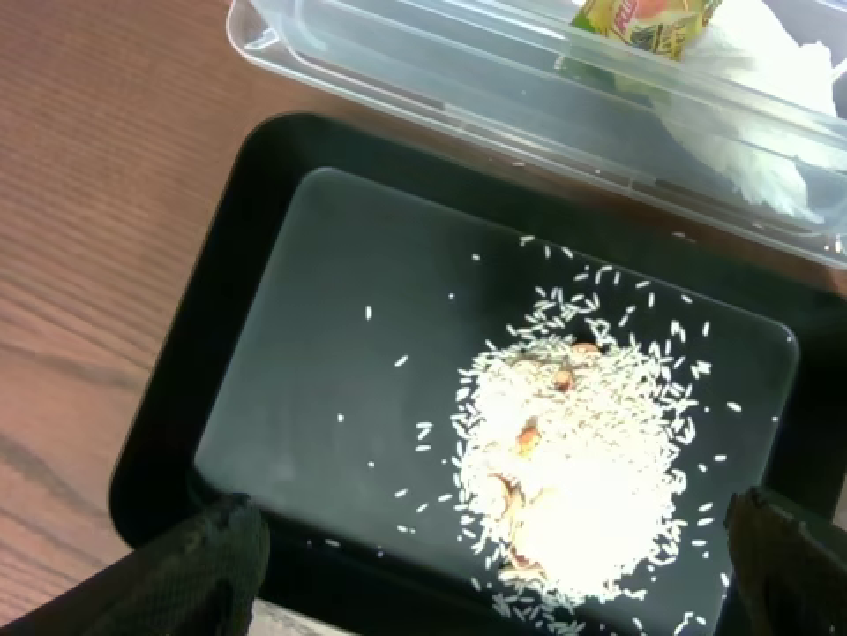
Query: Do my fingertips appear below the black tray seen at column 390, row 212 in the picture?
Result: yes
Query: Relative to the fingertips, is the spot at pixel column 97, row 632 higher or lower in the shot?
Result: lower
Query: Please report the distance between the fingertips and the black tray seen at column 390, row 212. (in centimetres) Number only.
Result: 20
